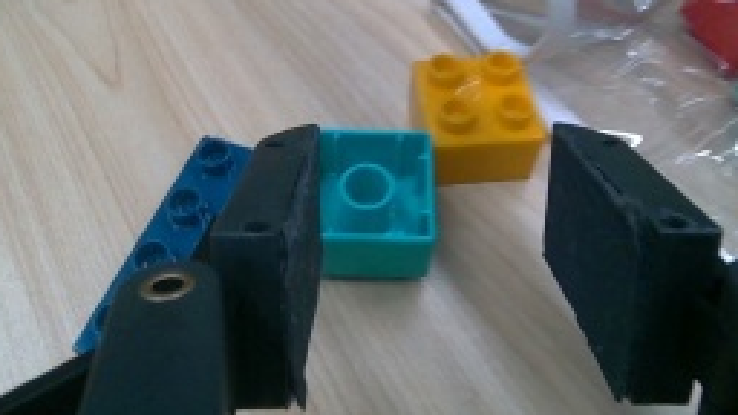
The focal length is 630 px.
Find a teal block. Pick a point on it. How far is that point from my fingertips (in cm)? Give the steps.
Where the fingertips would meet: pixel (432, 166), depth ~ 11.2 cm
Teal block: pixel (379, 203), depth ~ 14.8 cm
Forward = object depth - fingertip depth = 14.8 - 11.2 = 3.6 cm
Right of the fingertips ~ -1.0 cm
Down from the fingertips ~ 1.1 cm
Total distance = sqrt(forward**2 + right**2 + down**2) = sqrt(3.6**2 + (-1.0)**2 + 1.1**2) = 3.9 cm
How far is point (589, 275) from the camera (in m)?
0.09
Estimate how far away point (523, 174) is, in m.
0.18
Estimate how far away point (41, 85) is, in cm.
19.6
